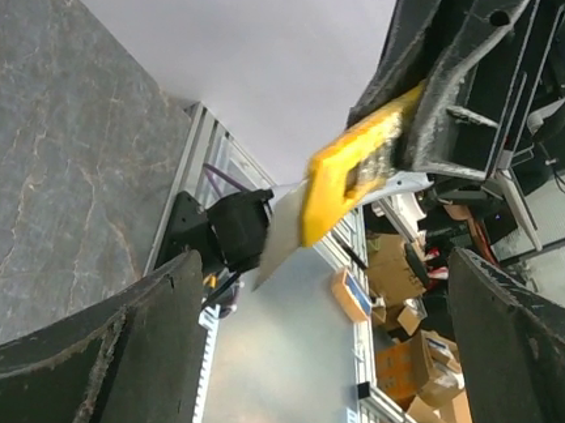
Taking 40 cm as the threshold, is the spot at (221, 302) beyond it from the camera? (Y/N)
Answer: Y.
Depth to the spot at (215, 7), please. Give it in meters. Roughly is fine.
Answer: About 0.74 m.
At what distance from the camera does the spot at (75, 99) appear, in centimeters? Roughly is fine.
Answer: About 62 cm.
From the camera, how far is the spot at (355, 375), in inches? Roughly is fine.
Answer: About 38 in.
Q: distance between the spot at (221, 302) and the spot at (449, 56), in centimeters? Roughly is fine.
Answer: About 56 cm.
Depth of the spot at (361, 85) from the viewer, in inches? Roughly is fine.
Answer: About 33 in.
